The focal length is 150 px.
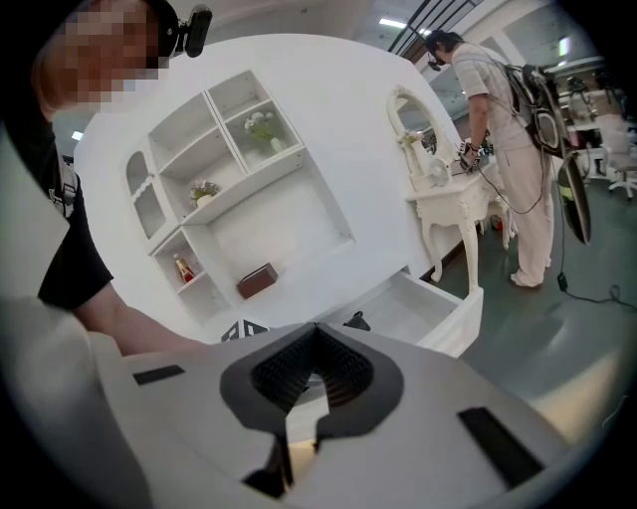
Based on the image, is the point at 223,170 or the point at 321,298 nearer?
the point at 321,298

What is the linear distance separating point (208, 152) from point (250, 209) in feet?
1.361

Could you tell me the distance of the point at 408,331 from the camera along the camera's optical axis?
31.3 centimetres

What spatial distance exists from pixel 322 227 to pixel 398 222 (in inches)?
22.33

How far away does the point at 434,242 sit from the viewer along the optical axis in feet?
3.351

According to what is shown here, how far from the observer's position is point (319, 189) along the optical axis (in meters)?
0.799

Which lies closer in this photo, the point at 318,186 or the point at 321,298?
the point at 321,298

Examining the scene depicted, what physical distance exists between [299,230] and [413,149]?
1021mm

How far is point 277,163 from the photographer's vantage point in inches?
24.59

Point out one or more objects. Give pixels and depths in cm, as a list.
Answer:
- drawer (427, 308): 32.9 cm

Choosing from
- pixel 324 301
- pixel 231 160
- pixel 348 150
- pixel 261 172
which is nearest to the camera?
pixel 324 301

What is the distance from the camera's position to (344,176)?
0.894 metres

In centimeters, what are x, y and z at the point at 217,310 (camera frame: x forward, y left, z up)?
(81.0, 65.3, -37.4)

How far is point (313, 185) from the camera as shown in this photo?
2.851 feet

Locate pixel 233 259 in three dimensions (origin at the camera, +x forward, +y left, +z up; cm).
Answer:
(86.3, 54.3, -5.0)

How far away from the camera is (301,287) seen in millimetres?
581

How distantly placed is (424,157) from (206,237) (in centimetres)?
150.6

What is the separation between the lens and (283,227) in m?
0.885
